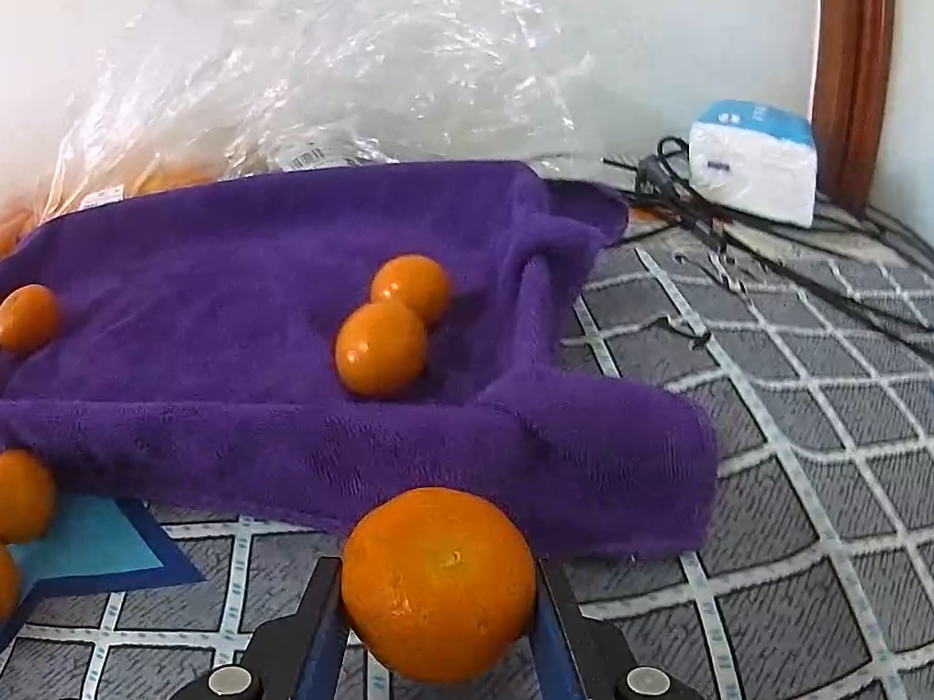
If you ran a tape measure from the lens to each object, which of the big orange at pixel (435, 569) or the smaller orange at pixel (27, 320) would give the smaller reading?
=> The big orange
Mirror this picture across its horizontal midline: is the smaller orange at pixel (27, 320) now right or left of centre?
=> Left
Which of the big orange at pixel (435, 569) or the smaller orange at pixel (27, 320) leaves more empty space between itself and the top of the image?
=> The big orange
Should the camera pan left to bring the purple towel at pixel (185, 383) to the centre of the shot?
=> Yes
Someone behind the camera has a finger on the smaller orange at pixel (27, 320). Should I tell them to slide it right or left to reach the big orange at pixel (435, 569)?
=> Right
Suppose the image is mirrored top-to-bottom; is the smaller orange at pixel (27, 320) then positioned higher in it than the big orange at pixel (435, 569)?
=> No
